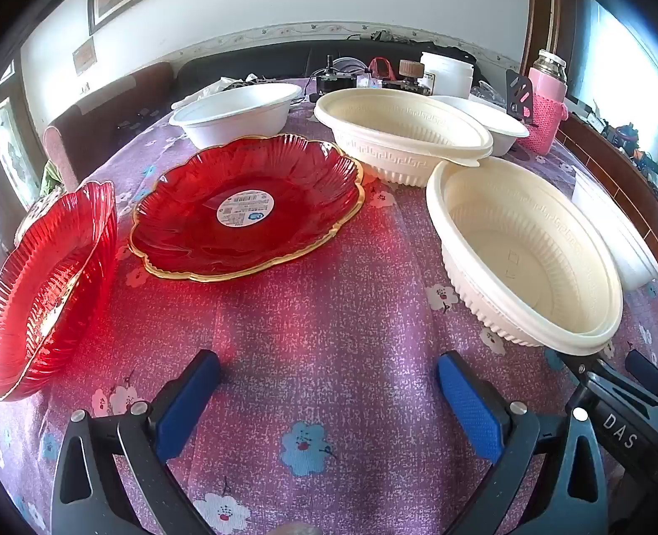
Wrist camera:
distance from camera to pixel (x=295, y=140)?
About 0.196 m
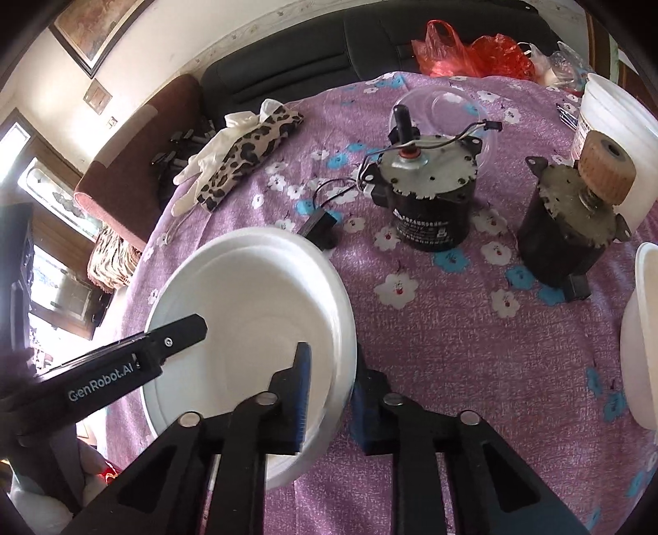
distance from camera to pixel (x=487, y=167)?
About 0.159 m
